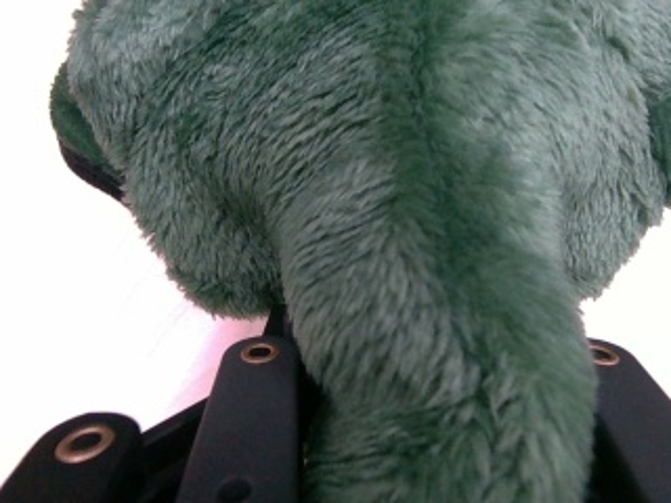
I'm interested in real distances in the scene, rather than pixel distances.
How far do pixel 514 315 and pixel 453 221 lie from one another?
0.052 feet

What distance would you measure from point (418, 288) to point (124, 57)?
0.066 meters

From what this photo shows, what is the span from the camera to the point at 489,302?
0.062 m

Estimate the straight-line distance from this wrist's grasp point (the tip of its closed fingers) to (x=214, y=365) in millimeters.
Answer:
131

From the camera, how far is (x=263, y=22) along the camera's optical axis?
78 mm

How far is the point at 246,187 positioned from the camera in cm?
8.2

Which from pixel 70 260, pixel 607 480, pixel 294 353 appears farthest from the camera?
pixel 70 260

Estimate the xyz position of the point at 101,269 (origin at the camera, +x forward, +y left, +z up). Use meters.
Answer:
(0.226, 0.113, -0.009)

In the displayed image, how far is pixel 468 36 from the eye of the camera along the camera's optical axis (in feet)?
0.238

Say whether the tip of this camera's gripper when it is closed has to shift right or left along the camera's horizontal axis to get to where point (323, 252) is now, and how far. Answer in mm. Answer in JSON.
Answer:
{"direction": "left", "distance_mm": 18}

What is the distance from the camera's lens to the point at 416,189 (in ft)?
0.223

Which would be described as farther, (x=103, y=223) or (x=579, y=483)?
(x=103, y=223)

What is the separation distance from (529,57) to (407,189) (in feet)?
0.102

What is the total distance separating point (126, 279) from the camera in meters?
0.225

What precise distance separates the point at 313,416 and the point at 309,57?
0.194 feet

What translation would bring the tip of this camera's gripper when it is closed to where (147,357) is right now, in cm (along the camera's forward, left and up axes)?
(10.0, 10.2, -4.1)

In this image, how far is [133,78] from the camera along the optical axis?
0.083m

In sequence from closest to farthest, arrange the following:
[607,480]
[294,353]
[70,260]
[607,480]
[294,353]
[70,260]

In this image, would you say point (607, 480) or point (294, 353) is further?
point (294, 353)

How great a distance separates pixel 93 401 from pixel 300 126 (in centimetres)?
18.7

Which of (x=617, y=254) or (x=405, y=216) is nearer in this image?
(x=405, y=216)

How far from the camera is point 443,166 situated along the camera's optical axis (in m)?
0.069

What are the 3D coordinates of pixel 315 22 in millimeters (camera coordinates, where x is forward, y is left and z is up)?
(76, 3, 39)

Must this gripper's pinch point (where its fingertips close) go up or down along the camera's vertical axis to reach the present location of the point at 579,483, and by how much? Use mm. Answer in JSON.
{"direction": "down", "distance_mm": 23}

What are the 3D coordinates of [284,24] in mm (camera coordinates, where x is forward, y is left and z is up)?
(77, 9, 39)

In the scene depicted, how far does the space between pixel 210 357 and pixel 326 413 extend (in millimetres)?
155

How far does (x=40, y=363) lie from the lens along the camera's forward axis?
21.1 cm
